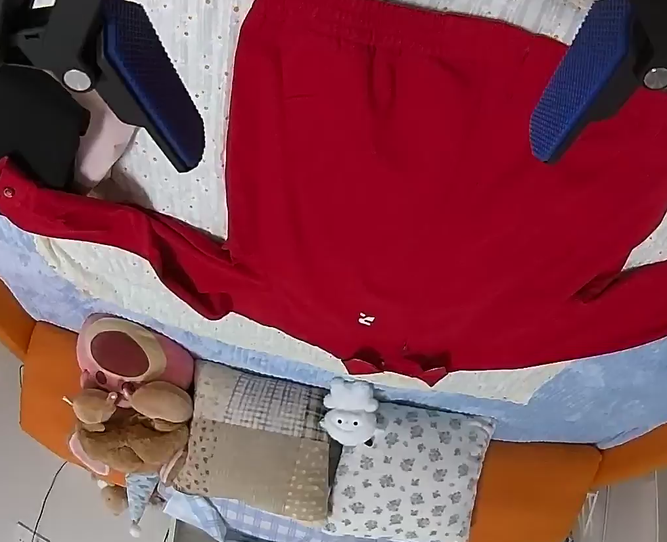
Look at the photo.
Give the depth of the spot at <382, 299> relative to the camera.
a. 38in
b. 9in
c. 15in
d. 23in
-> d
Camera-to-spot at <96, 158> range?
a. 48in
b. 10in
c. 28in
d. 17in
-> d
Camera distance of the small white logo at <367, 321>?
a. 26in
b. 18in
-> a
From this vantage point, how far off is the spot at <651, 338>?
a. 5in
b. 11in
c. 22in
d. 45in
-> c
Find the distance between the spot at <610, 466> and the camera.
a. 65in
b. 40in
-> b
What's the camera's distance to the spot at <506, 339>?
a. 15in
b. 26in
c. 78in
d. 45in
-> b
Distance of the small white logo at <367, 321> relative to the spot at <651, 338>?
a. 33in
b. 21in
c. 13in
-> b
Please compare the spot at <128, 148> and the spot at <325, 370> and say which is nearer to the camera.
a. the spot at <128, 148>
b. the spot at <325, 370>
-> a
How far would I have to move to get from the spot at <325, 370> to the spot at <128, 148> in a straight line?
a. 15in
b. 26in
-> b
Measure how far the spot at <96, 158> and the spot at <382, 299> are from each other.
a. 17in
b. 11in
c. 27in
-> a
